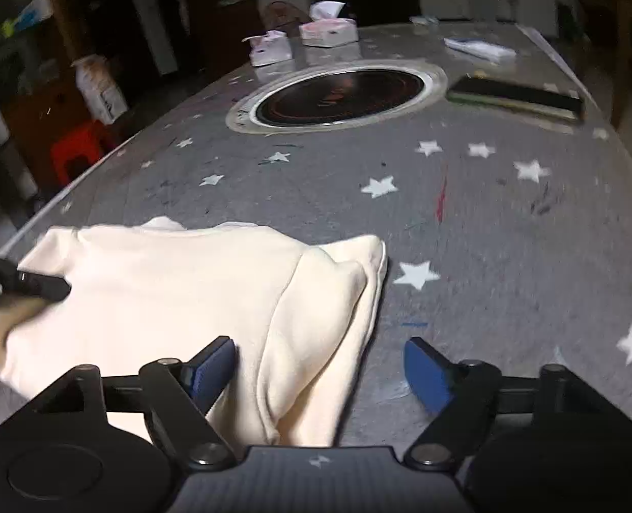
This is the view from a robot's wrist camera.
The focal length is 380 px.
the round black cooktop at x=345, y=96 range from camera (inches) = 18.9
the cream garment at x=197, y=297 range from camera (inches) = 7.4
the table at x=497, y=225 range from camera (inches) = 8.8
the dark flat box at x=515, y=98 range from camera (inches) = 13.9
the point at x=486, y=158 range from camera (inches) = 11.3
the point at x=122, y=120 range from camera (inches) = 80.7
